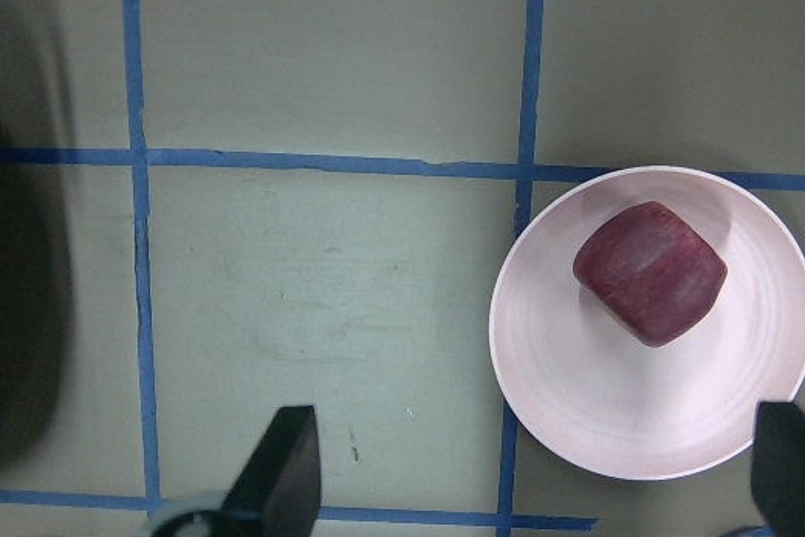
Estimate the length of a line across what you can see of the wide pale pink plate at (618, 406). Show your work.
Actual size ≈ 19.7 cm
Edges: (536, 437), (766, 207)
Apparent size = sqrt((766 - 536)^2 + (437 - 207)^2) = 325 px
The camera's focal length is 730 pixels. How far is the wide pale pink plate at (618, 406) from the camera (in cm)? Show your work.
Distance = focal length * actual size / apparent size = 730 * 19.7 / 325 = 44.2 cm
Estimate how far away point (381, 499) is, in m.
0.495
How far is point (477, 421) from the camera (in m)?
0.483
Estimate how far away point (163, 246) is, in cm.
46.1
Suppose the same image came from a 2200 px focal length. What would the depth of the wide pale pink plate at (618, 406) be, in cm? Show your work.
Distance = focal length * actual size / apparent size = 2200 * 19.7 / 325 = 133.4 cm
